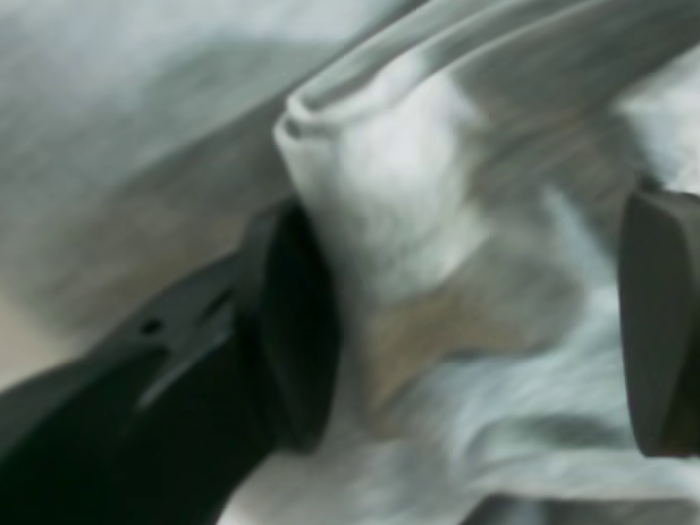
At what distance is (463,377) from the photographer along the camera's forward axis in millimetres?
107

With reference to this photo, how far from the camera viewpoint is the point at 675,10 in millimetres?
92

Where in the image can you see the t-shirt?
(444, 194)

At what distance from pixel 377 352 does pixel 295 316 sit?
2.1 centimetres

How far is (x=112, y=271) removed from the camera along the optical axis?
0.121 metres

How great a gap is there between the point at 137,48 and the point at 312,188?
0.119 feet

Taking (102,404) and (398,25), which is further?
(398,25)

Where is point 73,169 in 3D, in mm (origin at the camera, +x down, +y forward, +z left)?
(-15, 112, 43)

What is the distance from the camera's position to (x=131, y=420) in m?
0.074

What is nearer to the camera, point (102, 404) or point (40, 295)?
point (102, 404)

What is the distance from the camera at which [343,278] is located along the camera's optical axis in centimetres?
10.5

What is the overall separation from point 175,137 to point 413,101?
41 mm

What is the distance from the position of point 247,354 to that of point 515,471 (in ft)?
0.174

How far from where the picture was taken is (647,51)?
9.4 centimetres

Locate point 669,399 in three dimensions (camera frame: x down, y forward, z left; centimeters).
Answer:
(1.9, 7.7, -4.3)

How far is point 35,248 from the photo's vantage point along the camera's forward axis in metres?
0.117

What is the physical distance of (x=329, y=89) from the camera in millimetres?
102
